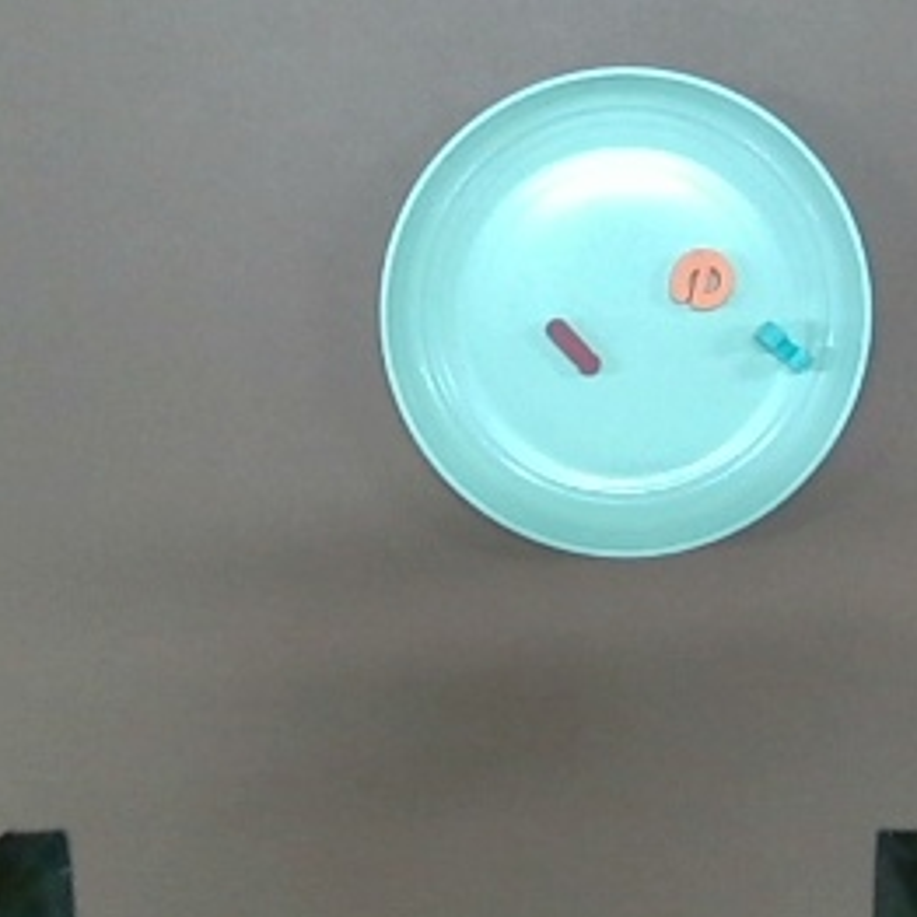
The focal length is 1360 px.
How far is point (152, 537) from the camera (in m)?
0.580
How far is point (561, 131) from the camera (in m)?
0.552
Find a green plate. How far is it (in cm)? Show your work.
Position in the image: (558, 211)
Opposite edges: (383, 311), (869, 311)
Apparent span = 869 - 383 = 486 px
True span ≈ 19.5 cm
Depth = focal length × true span / apparent span = 1360 × 19.5 / 486 = 54.6 cm
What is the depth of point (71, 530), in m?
0.580
